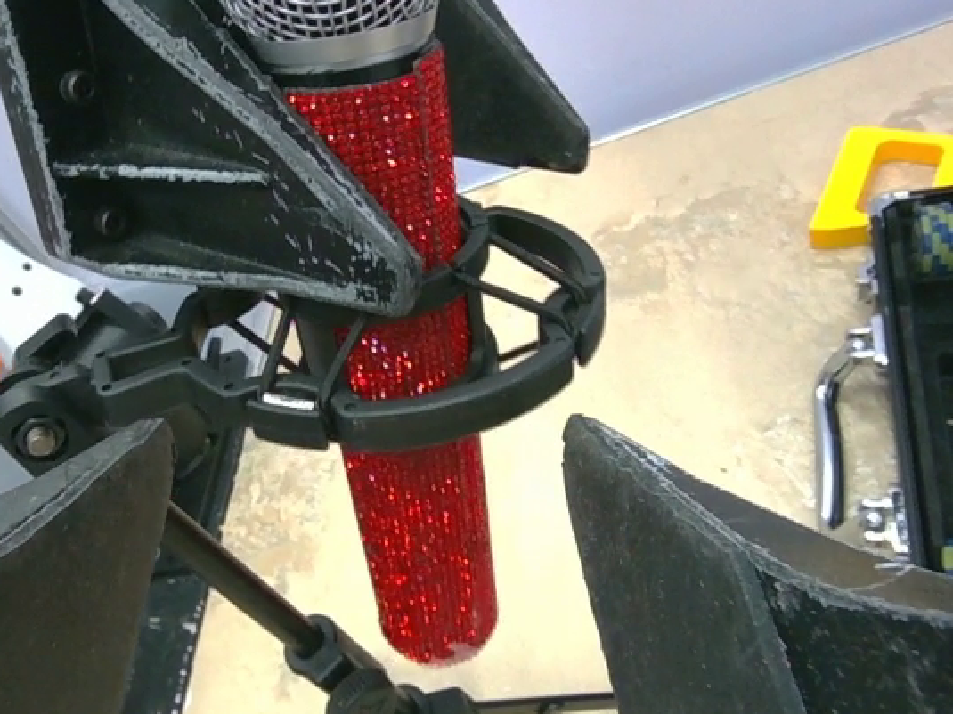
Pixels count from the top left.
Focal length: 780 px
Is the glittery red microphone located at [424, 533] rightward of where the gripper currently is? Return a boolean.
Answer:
True
